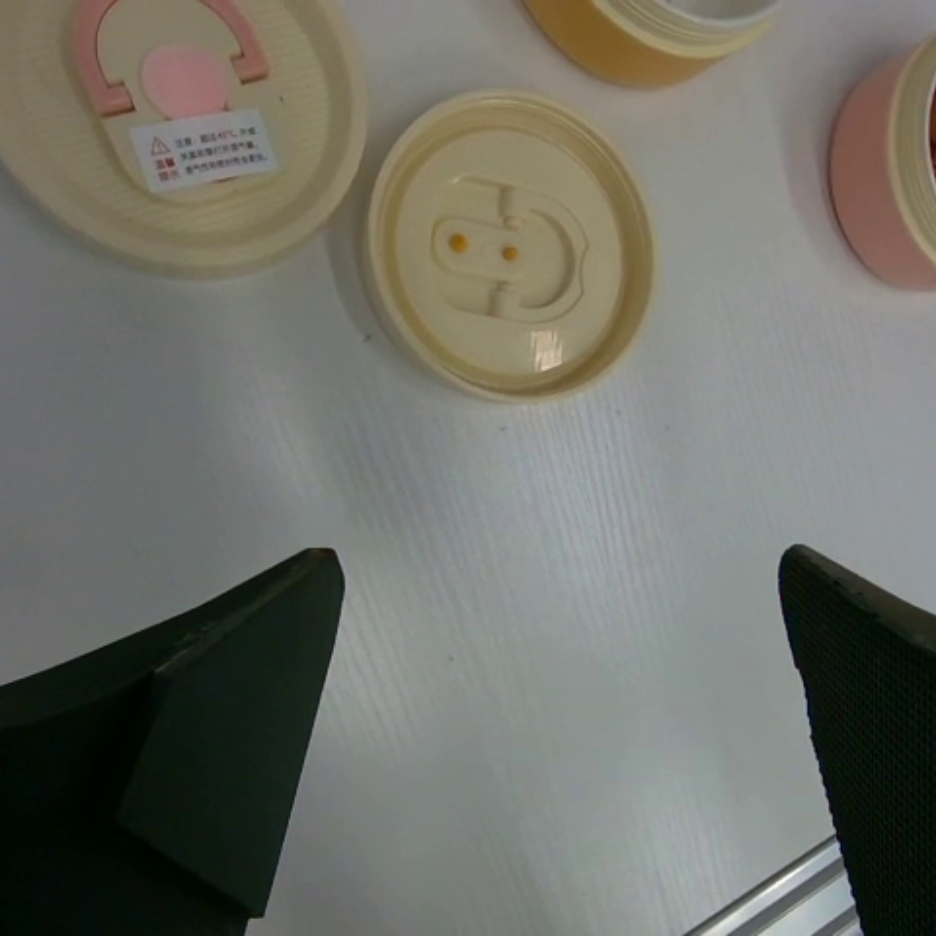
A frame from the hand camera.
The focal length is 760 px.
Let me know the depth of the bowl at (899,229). 338 millimeters
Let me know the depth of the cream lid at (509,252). 295 millimeters
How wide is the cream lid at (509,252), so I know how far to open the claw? 116 millimeters
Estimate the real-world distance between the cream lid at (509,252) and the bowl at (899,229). 179 millimeters
